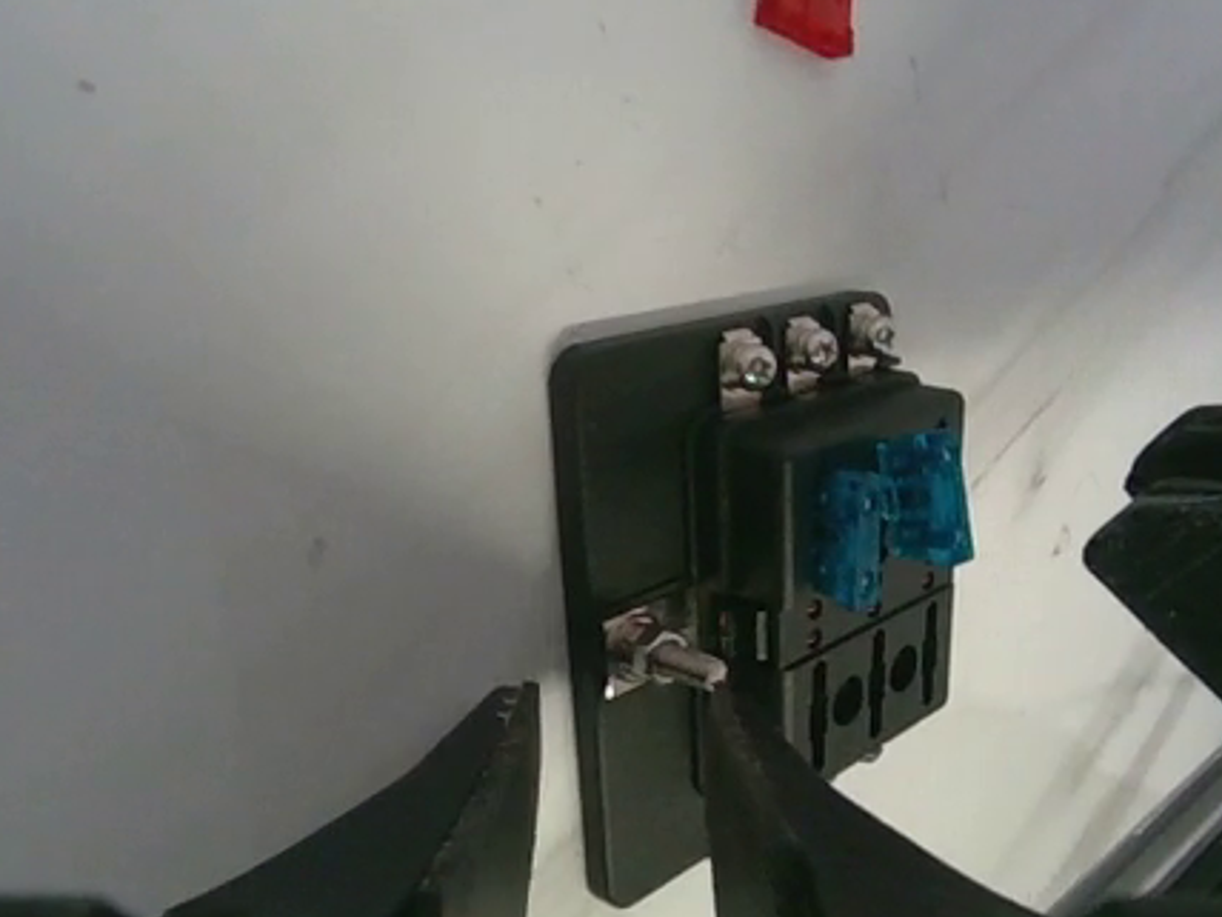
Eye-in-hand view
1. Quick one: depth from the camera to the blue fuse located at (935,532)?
From where the picture was taken, the blue fuse located at (935,532) is about 0.156 metres away.
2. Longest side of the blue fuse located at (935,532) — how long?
A ruler laid along the blue fuse located at (935,532) would read about 0.018 metres.
